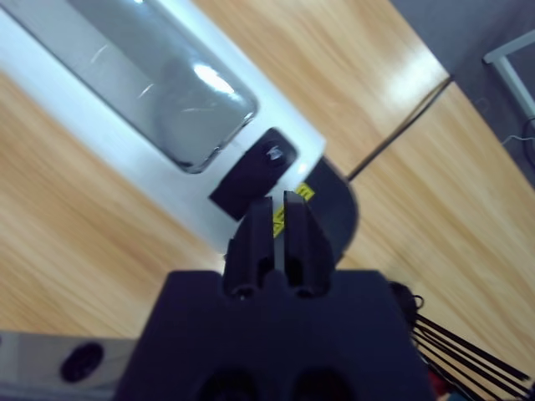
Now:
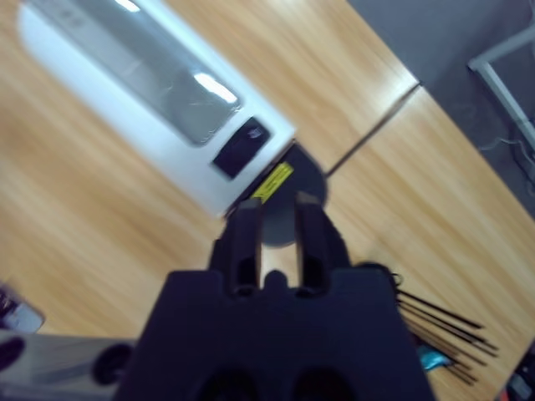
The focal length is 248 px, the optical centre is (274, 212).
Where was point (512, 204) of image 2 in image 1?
out of view
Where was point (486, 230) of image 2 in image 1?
[513, 244]
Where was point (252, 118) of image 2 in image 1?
[272, 130]
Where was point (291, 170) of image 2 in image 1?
[312, 192]
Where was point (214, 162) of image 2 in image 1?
[215, 194]
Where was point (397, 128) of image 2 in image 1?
[424, 129]
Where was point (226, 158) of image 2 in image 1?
[233, 189]
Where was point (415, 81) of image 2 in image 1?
[447, 75]
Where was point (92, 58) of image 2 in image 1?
[40, 43]
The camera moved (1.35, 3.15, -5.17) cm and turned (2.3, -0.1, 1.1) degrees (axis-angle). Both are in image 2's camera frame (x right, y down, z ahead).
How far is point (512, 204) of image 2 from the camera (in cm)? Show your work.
In image 1: out of view, so can't triangulate
Depth ≈ 50.0 cm
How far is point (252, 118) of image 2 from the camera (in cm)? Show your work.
In image 1: (272, 130)
Lens distortion: small
Corrected for the turn = (272, 130) rotated by (-2.3, 0.1, -1.1) degrees = (271, 141)
Disparity in y = 141 − 118 = 23 px
Pixels from centre = 141 − 212 = -71 px
Depth = (focal length × move down − pixels from centre × move ahead) / disparity = (248 × 3.15 − (-71) × (-5.17)) / 23 = (781.2 − 367.07) / 23 = 414.13 / 23 = 18.0 cm
